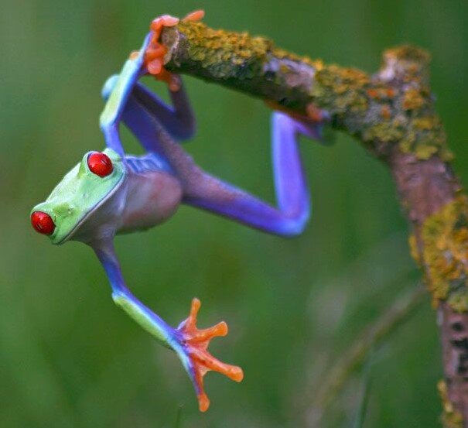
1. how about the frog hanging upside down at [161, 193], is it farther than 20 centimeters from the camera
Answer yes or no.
yes
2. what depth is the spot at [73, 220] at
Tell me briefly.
25.0 centimeters or so.
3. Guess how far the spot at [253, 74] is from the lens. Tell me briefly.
It's roughly 27.3 centimeters from the lens.
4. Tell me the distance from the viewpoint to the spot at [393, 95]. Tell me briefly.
29.2 centimeters.
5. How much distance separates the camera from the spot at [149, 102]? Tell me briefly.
About 28.0 centimeters.
